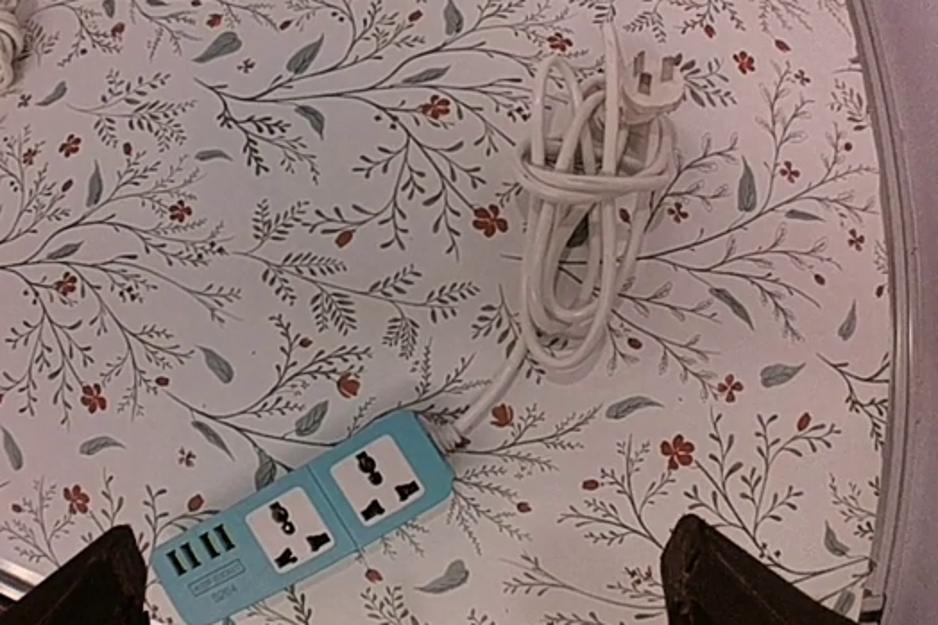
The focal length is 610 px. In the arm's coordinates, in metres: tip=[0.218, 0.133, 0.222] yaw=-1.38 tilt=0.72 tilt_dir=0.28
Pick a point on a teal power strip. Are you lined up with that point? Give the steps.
Teal power strip: pixel (380, 479)
Spot straight below the gripper: (435, 474)
Error right in the picture ≈ -0.026 m
Error up in the picture ≈ -0.001 m
Picture right, in the arm's axes = (cos(yaw), sin(yaw)) = (cos(-1.38), sin(-1.38)) = (0.190, -0.982)
Picture up, in the arm's axes = (-sin(yaw), cos(yaw)) = (0.982, 0.190)
Move = error right * picture right + error up * picture up = -0.026 * (0.190, -0.982) + (-0.001) * (0.982, 0.190) = (-0.006, 0.025) m
Goal = tip + move = (0.218, 0.133) + (-0.006, 0.025) = (0.212, 0.158) m
Distance to move = sqrt((-0.006)^2 + 0.025^2) = 0.026 m
Lined up (within 0.02 m)? 0.026 >= 0.02, so no
